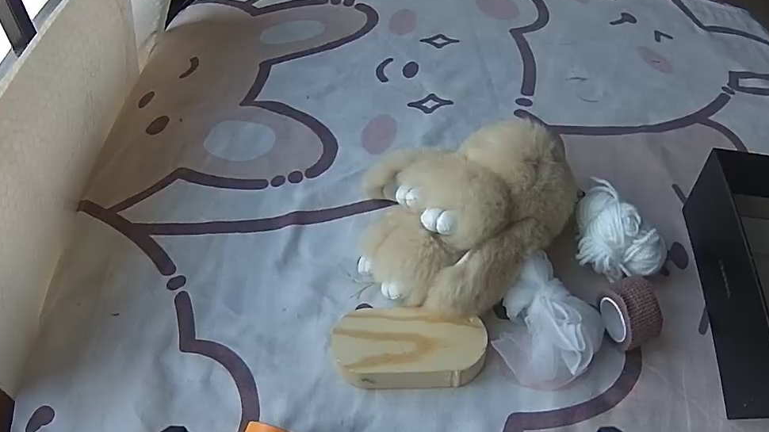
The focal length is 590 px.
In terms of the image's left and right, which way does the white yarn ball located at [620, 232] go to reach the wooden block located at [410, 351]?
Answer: Left.
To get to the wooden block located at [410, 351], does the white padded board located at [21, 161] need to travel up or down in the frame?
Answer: Down.
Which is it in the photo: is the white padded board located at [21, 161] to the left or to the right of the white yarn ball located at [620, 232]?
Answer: Left.
